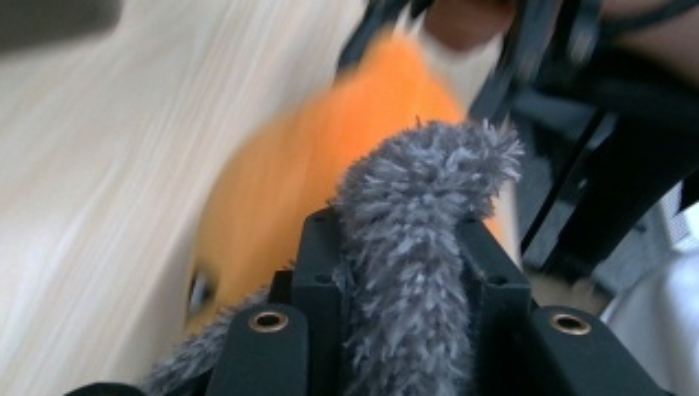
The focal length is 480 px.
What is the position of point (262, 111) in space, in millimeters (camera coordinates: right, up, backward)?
(-54, 54, -298)

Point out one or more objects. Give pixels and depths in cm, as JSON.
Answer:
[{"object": "blurred orange toy", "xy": [322, 170], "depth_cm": 12.3}, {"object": "cloth", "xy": [420, 223], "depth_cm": 8.6}]

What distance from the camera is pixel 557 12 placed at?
0.182m

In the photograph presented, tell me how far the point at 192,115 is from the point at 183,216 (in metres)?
0.072

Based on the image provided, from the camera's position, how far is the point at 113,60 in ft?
0.946

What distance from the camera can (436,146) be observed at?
0.100 meters

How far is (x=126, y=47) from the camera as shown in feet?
0.980

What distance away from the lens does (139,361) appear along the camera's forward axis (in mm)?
187

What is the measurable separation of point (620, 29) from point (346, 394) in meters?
0.358

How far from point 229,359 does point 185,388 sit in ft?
0.036

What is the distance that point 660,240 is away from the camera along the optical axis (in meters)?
1.374

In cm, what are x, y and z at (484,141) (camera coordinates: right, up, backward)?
(3.0, 1.2, -10.7)

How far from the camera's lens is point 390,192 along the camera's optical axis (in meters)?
0.091

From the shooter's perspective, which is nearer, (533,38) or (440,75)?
(533,38)

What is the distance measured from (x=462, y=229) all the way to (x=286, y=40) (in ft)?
0.958

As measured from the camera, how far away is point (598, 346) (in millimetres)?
66

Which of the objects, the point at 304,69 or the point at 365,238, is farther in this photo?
the point at 304,69

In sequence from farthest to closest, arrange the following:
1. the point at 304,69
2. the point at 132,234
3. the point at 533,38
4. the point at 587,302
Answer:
the point at 587,302
the point at 304,69
the point at 132,234
the point at 533,38
